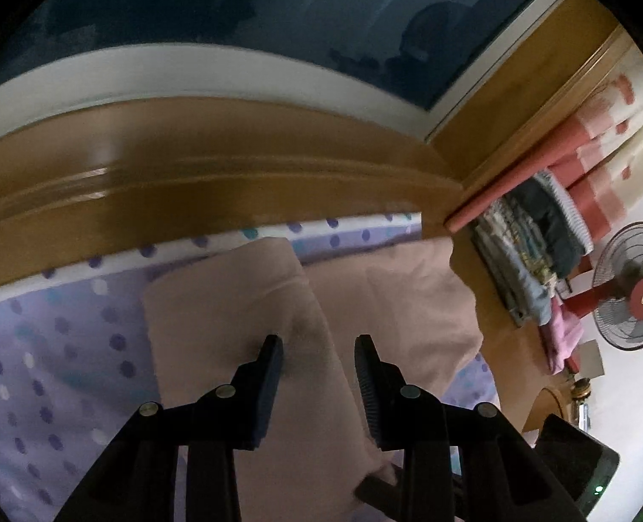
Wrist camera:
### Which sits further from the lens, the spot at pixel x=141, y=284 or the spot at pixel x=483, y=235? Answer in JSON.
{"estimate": "spot at pixel x=483, y=235"}

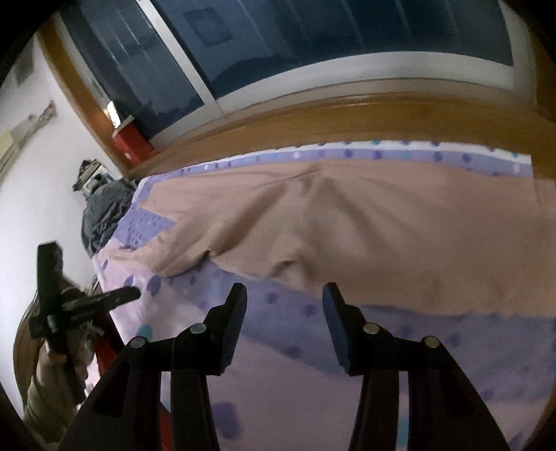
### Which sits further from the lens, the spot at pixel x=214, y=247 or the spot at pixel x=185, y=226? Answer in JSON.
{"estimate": "spot at pixel x=185, y=226"}

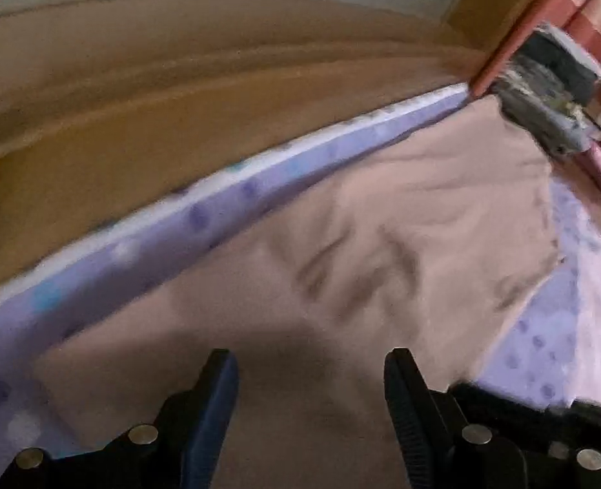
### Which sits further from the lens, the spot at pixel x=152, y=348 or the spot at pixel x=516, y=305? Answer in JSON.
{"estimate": "spot at pixel x=516, y=305"}

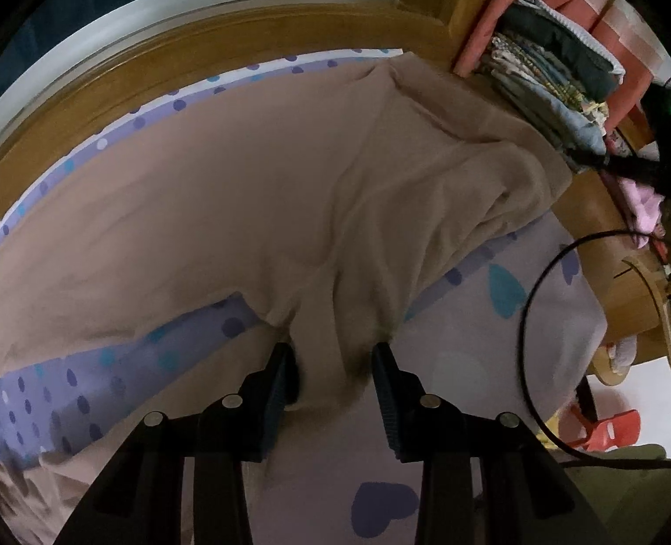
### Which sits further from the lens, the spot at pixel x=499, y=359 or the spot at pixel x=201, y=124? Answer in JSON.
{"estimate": "spot at pixel x=201, y=124"}

